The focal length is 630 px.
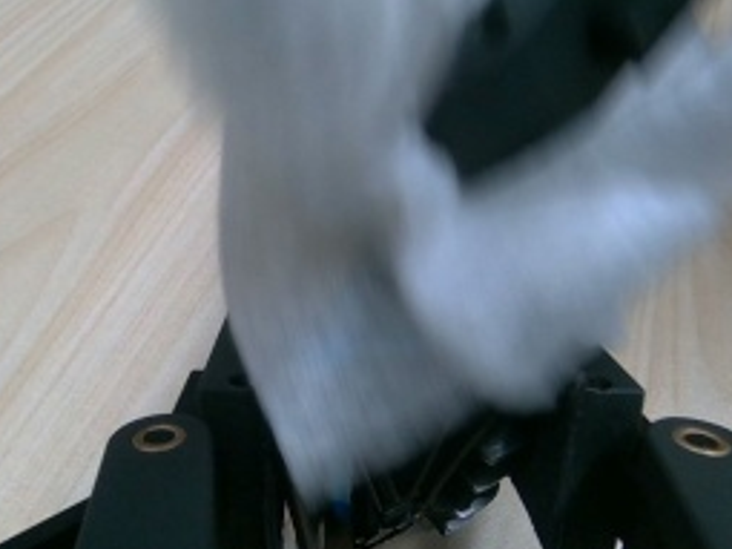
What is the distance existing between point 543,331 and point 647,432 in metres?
0.018

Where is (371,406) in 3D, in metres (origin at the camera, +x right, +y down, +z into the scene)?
(0.001, 0.016, 0.074)

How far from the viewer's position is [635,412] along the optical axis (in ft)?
0.239

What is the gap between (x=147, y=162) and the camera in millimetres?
181

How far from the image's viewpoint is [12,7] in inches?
9.00

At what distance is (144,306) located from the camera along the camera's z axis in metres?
0.151

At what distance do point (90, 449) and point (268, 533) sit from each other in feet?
0.231

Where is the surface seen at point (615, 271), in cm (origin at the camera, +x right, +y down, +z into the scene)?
(2.9, 0.0, 7.4)

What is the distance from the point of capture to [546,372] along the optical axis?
0.072 metres

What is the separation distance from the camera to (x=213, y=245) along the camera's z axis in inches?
6.38

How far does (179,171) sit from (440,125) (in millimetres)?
123

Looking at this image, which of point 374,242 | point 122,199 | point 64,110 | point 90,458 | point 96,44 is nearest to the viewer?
point 374,242

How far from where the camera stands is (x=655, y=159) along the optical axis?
0.232ft

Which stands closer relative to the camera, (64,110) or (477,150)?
(477,150)

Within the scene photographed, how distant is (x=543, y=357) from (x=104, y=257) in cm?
12.6

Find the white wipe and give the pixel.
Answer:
[403, 237]

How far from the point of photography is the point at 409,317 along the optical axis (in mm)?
69

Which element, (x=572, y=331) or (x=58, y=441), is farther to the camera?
(x=58, y=441)
